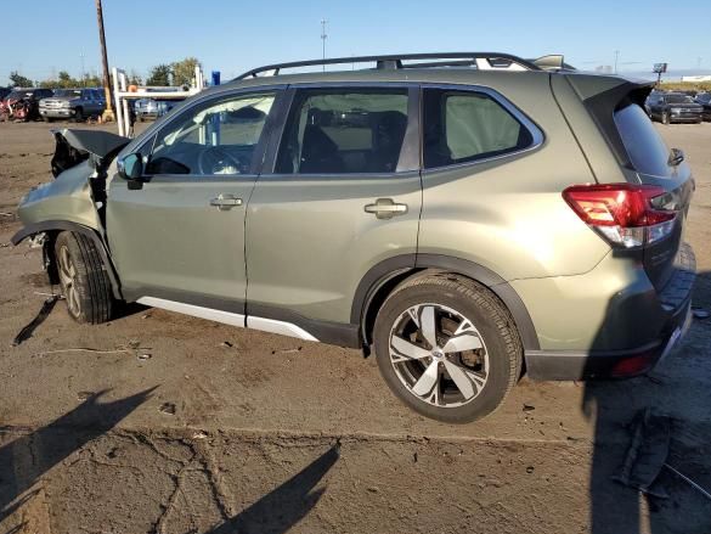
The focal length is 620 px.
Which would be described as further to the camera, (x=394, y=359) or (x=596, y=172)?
(x=394, y=359)

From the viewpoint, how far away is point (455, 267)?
3005mm

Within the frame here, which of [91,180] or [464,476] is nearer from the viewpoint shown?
[464,476]

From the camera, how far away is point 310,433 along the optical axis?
128 inches

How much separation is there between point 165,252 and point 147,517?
71.1 inches

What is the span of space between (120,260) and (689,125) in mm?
33442

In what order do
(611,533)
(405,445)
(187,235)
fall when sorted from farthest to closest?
(187,235)
(405,445)
(611,533)

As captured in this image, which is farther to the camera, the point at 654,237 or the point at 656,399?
the point at 656,399

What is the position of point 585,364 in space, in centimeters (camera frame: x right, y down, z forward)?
(106, 45, 288)

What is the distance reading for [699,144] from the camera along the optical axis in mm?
20442

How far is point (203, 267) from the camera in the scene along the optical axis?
151 inches

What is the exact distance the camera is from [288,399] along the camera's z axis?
11.9 ft

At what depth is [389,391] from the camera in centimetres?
371

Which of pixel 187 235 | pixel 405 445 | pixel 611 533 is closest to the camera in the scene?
pixel 611 533

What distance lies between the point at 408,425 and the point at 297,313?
88 cm

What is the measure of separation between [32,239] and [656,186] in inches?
176

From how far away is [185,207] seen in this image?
3793mm

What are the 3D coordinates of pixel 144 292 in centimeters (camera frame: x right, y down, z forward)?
(-143, 17, 423)

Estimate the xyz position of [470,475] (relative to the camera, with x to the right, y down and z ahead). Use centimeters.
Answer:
(54, 97, 290)

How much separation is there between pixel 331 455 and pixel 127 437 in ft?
3.51

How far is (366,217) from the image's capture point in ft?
10.4

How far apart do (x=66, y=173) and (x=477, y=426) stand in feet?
11.5

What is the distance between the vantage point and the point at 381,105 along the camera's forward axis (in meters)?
3.36
